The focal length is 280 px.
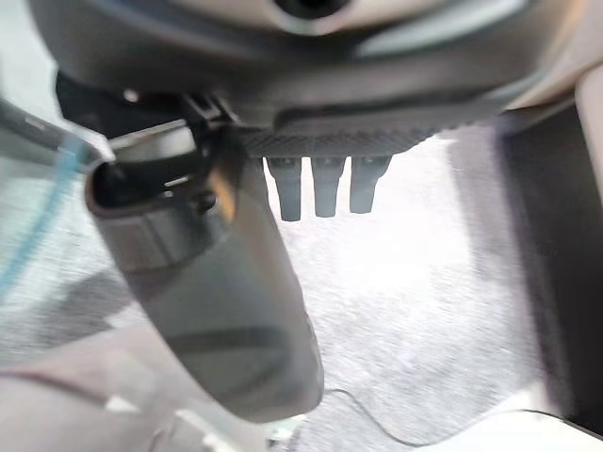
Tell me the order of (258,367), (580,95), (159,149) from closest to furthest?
(159,149) < (258,367) < (580,95)

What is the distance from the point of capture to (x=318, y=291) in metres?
0.564

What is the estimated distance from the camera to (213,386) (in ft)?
0.263

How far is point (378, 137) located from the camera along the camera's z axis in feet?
0.210

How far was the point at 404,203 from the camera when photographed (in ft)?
2.043

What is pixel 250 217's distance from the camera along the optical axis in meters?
0.064

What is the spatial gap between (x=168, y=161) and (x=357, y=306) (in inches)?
22.14

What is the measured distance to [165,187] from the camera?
6.1 cm

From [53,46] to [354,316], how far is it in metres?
0.585

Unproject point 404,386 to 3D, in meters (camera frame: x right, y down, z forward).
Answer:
(0.211, 0.311, 0.585)

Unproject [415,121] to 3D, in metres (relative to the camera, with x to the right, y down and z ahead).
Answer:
(0.023, -0.023, 0.057)

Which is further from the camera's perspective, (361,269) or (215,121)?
(361,269)

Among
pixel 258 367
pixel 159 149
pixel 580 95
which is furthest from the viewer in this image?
pixel 580 95

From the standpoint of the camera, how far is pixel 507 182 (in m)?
0.688

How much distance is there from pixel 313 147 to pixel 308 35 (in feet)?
0.096

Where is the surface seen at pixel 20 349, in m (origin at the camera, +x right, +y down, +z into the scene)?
(-0.443, 0.182, 0.442)

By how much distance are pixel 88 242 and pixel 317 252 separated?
406mm

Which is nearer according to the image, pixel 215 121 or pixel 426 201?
pixel 215 121

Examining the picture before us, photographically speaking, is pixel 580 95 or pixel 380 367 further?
pixel 380 367

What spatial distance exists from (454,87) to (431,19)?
0.041 feet

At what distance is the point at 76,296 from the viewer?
18.63 inches

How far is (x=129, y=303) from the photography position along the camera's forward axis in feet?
1.597

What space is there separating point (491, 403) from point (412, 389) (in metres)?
0.195
